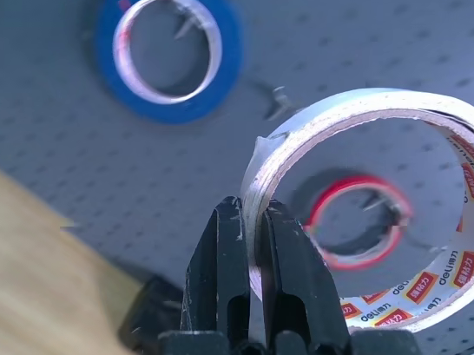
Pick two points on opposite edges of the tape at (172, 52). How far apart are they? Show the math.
Physical size ~ 11.6 cm
Opposite edges: (96, 52), (241, 52)
Apparent size = 241 - 96 = 145 px
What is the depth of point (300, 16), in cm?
25.5
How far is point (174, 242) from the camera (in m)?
0.364
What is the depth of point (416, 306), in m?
0.142
